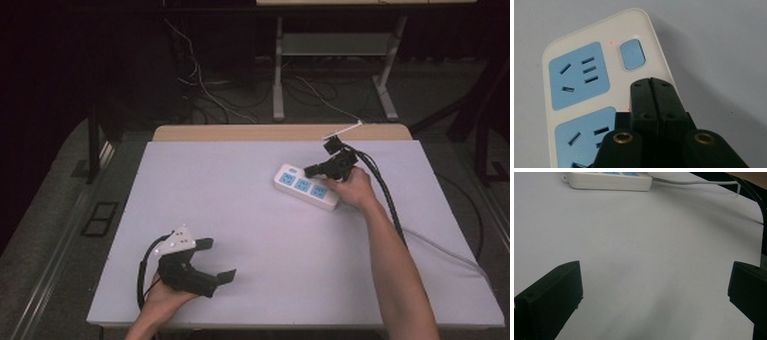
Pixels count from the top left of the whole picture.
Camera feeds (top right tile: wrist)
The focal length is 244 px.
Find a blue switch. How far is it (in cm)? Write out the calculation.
Location: (632, 53)
Edge pixels: (621, 57), (643, 51)
Apparent size = √((643 - 621)² + (57 - 51)²) = 23 px
True size ≈ 1.2 cm
Depth = focal length × true size / apparent size = 244 × 1.2 / 23 = 12.7 cm
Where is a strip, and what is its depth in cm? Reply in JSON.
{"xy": [578, 98], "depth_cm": 12.9}
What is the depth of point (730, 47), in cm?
14.4
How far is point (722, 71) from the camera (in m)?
0.14
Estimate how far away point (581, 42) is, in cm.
14.5
